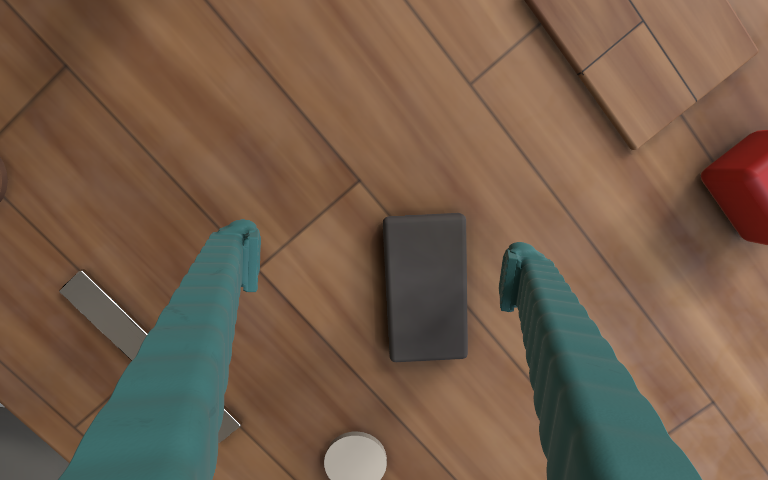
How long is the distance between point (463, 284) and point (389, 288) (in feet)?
0.207

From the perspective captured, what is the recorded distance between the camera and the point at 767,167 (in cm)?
28.8

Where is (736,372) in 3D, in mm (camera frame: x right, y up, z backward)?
(333, -125, -372)

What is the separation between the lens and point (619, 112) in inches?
12.60

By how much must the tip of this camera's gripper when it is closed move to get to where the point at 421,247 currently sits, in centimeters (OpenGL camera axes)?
(3.3, 1.0, -2.6)

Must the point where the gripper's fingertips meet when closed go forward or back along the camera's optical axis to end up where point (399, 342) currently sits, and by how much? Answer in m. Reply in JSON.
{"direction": "forward", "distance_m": 0.041}

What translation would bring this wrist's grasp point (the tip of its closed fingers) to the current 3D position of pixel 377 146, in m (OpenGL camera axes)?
(-0.004, 0.095, -0.028)

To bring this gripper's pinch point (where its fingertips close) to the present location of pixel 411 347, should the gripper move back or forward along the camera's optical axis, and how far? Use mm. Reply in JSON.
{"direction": "forward", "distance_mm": 42}

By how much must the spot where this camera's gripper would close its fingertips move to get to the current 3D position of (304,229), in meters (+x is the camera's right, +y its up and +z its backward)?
(-0.067, 0.026, -0.040)

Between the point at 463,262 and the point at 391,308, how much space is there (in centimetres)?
7.3

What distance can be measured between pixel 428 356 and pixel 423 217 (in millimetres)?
123

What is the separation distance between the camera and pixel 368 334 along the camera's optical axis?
361 mm

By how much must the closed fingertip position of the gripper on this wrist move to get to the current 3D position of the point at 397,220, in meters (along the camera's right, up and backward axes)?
(0.013, 0.032, -0.022)

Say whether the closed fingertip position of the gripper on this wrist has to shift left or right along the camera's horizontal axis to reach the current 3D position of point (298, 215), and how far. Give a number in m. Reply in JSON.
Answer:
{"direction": "left", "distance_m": 0.072}

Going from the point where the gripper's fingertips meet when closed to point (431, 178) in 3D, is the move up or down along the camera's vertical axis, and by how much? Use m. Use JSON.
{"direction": "up", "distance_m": 0.069}

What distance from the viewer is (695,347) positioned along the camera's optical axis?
0.367 m

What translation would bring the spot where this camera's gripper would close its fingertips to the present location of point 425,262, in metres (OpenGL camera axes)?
(0.037, -0.003, -0.028)

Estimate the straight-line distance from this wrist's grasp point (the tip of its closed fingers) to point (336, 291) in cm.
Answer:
7.2

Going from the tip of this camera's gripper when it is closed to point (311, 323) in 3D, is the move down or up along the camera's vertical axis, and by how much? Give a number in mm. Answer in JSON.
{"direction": "down", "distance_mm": 60}

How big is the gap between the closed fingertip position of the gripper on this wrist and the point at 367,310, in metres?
0.073
